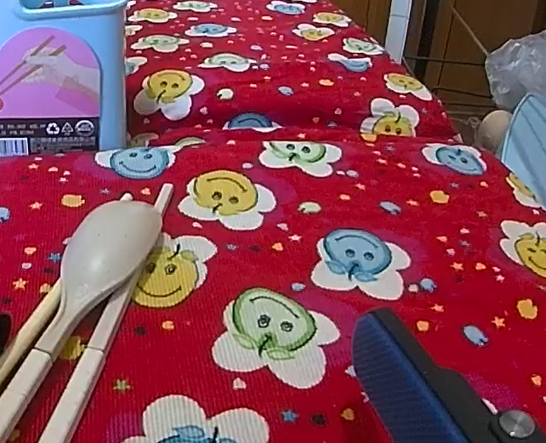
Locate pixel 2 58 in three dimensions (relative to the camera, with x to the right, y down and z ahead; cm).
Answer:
(-11.5, -7.1, 19.6)

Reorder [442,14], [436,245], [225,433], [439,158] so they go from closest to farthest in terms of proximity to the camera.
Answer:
[225,433] < [436,245] < [439,158] < [442,14]

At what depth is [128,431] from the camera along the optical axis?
0.125 metres

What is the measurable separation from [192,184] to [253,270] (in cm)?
5.7

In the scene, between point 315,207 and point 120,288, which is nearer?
point 120,288

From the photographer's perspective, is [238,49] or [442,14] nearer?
[238,49]

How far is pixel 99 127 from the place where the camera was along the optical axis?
0.232m

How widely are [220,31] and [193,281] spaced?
0.879 ft

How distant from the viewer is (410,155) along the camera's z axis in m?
0.259

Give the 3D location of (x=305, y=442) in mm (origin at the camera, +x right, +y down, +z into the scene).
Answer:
(11, 58, 130)

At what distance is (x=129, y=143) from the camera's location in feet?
0.943

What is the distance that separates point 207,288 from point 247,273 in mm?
16

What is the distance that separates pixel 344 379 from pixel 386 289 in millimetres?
45

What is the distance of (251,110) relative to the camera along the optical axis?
30.0cm

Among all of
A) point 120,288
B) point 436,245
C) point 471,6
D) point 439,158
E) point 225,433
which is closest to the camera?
point 225,433

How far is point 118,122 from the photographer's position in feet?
0.780

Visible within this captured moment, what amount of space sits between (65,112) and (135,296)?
0.106 metres

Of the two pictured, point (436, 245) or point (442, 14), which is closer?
point (436, 245)

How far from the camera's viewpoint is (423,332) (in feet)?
0.547

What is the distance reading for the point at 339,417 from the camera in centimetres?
13.7

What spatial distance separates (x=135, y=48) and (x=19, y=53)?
0.468 ft

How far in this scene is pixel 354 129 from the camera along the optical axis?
1.032ft

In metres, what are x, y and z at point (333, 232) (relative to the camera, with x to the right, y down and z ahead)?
(0.024, 0.005, 0.203)
